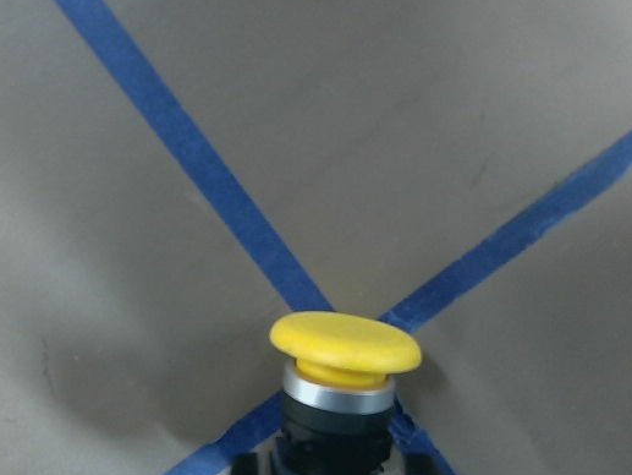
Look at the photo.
the depth at the yellow button at (339, 349), in centimeters?
Answer:
13.7 centimeters
How much length does the yellow button at (339, 349) have, in centimeters?
Answer:
3.8 centimeters
